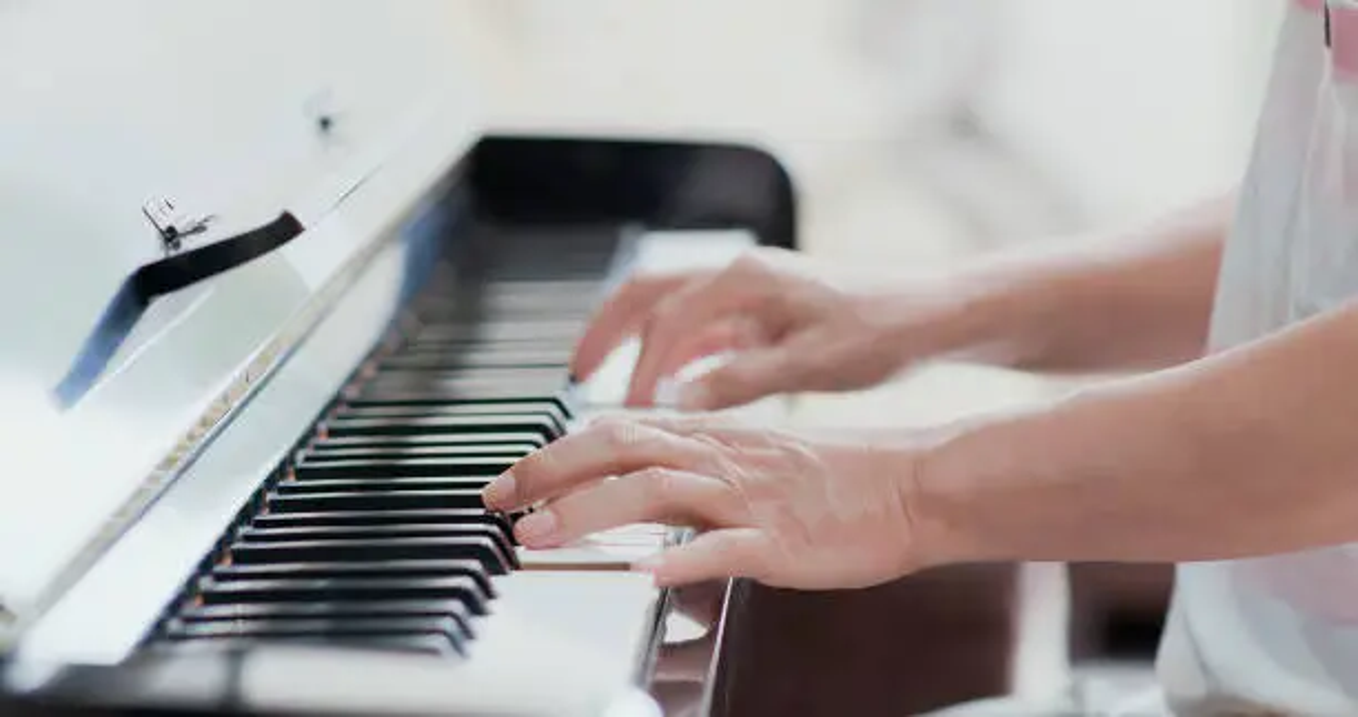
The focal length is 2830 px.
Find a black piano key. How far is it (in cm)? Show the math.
Pixel: (325, 629)
Opposite edges: (165, 629), (464, 629)
Size in the image = 464 − 165 = 299 px
True size ≈ 10.2 cm
Depth = focal length × true size / size in the image = 2830 × 10.2 / 299 = 96.5 cm
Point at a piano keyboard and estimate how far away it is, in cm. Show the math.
Pixel: (409, 473)
Opposite edges: (223, 647), (613, 234)
Size in the image = √((613 − 223)² + (647 − 234)²) = 568 px
True size ≈ 21.8 cm
Depth = focal length × true size / size in the image = 2830 × 21.8 / 568 = 108.6 cm
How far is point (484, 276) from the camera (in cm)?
139.1
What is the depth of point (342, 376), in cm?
119.9
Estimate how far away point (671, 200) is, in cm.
150.1
